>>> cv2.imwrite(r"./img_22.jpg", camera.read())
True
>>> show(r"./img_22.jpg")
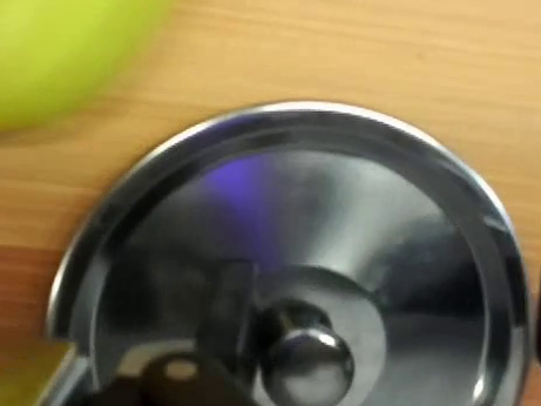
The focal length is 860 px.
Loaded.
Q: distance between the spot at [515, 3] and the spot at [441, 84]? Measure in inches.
~0.9 in

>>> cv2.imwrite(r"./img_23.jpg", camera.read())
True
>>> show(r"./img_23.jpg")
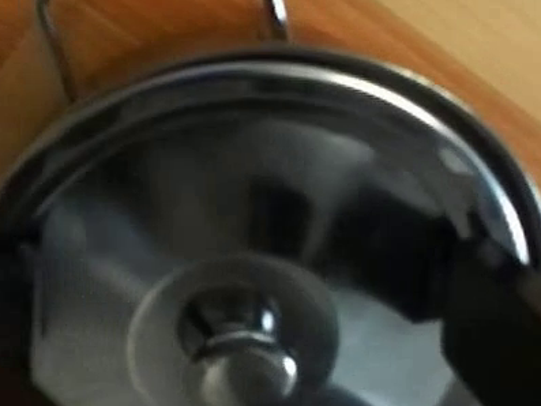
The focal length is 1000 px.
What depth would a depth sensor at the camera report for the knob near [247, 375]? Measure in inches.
~6.8 in

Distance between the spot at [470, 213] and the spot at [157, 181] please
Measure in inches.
~2.1 in

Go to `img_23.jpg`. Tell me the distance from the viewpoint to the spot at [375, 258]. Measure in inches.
~6.9 in

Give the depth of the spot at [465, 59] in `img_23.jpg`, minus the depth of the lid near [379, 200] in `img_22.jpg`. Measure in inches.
1.1 in

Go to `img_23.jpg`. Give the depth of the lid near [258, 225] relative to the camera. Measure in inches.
~6.7 in

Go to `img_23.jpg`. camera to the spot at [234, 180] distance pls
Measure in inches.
~6.6 in

